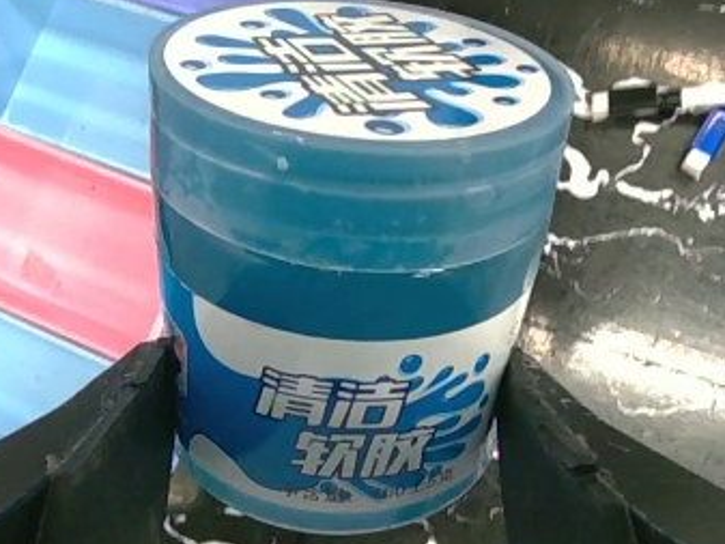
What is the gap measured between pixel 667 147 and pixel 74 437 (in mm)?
364

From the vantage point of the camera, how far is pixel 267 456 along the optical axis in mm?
130

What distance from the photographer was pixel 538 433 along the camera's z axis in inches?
4.40

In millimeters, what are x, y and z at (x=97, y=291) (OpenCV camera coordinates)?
(-136, 10, 431)

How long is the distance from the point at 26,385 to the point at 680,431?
32.2 centimetres

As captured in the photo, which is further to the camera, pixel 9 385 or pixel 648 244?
pixel 9 385

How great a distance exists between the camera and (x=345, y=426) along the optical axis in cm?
12.5

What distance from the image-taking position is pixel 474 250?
0.114m

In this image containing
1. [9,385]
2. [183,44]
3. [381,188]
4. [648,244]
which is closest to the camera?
[381,188]

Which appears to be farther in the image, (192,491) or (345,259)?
(192,491)

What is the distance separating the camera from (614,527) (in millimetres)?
81

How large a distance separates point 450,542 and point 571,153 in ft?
0.640

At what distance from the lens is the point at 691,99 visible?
0.394 meters

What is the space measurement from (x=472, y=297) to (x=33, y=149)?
36.6 centimetres

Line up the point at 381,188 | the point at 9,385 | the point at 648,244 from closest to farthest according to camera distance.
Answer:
the point at 381,188 → the point at 648,244 → the point at 9,385

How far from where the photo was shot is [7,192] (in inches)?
17.60

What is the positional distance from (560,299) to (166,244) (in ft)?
0.994

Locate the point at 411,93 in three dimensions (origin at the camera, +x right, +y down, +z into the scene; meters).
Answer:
(0.007, -0.025, 0.117)

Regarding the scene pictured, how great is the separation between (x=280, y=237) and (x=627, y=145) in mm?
334

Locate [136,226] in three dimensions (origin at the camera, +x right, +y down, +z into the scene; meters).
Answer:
(-0.117, -0.023, 0.433)

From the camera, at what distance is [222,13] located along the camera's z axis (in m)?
0.139

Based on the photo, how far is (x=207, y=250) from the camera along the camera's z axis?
4.59 inches

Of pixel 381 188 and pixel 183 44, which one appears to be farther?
pixel 183 44
